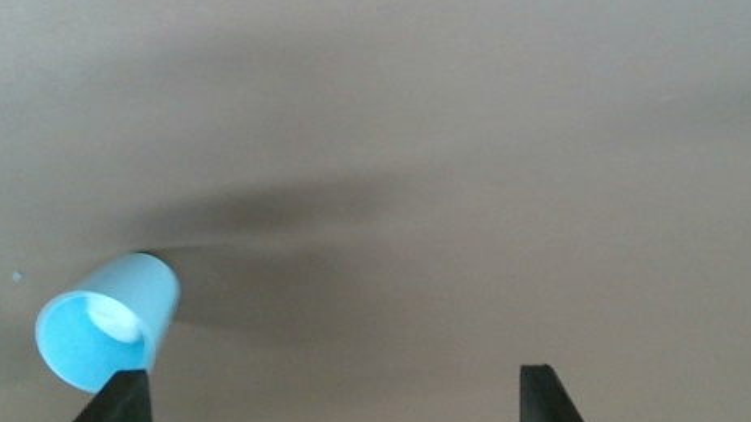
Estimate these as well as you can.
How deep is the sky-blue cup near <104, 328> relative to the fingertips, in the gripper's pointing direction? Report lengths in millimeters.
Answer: roughly 285 mm
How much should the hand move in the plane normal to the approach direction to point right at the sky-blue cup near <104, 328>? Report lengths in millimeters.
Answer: 188 mm left, 108 mm down
